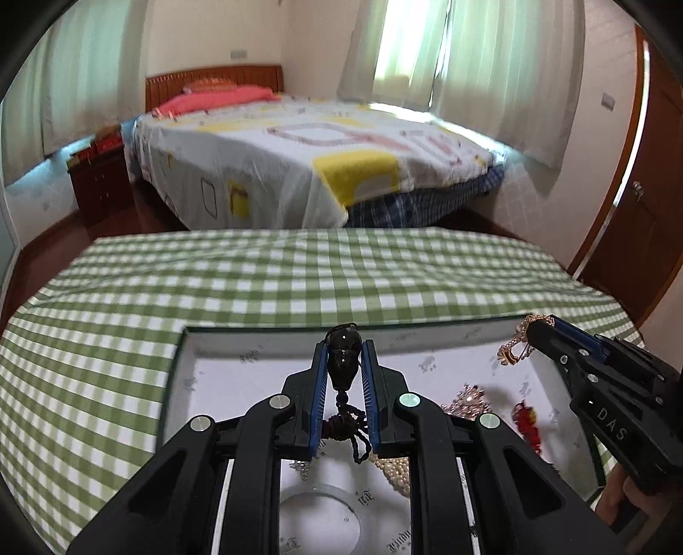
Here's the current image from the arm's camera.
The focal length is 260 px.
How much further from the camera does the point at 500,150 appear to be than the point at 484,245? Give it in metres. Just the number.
0.816
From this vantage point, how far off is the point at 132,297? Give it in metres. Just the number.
0.218
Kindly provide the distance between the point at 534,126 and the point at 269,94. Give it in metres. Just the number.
1.856
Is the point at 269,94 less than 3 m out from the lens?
Yes.
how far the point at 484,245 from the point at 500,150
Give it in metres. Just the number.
1.309
